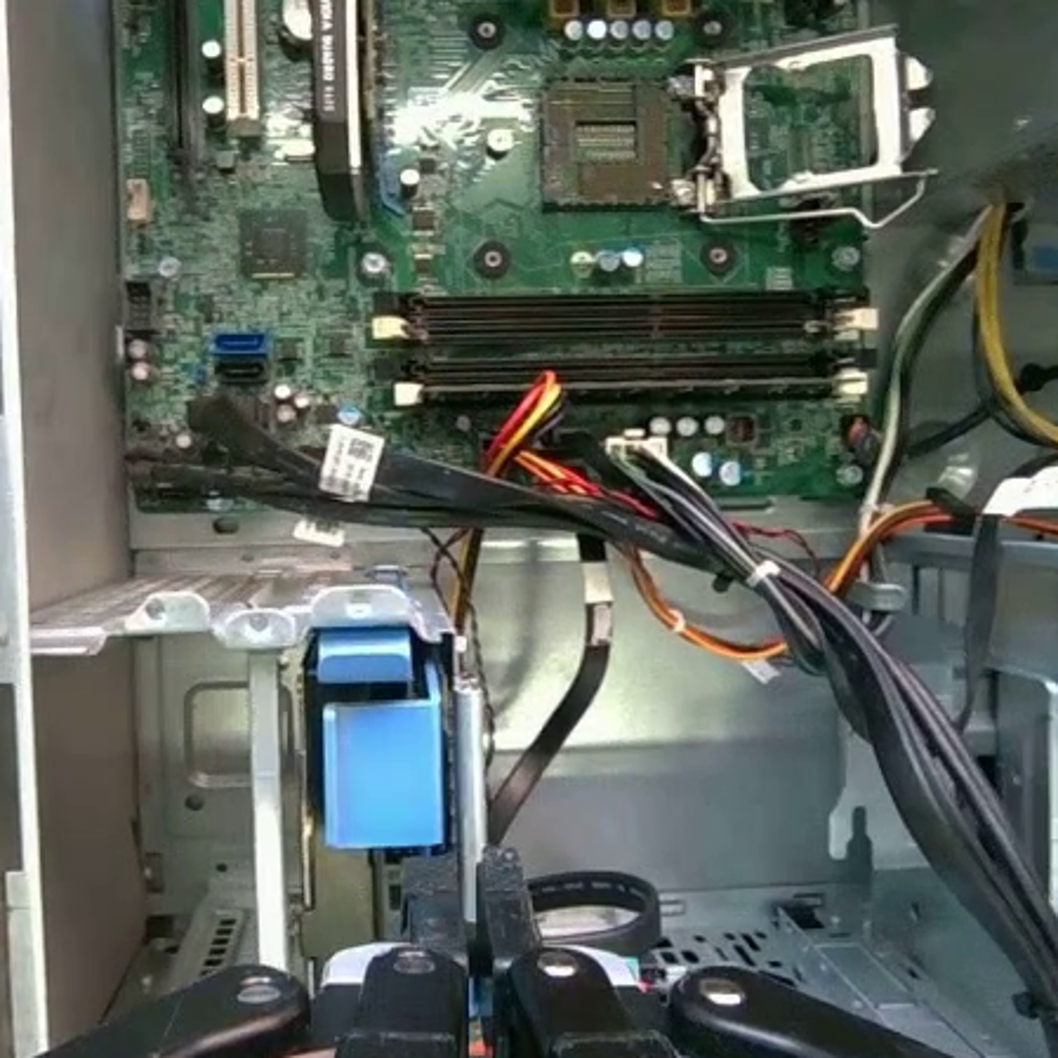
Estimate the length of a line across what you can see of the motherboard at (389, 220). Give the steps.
Actual span ≈ 24.2 cm
Edges: (121, 220), (861, 220)
Span in the image = 861 - 121 = 740 px
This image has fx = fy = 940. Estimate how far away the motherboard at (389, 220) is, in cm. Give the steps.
Distance from the camera = focal length · actual span / span in the image = 940 · 24.2 / 740 = 30.7 cm
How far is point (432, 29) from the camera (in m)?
0.303
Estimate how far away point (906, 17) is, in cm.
29.3
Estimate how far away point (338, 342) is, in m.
0.302
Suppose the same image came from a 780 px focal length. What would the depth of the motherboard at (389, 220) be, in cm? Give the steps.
Distance from the camera = focal length · actual span / span in the image = 780 · 24.2 / 740 = 25.5 cm
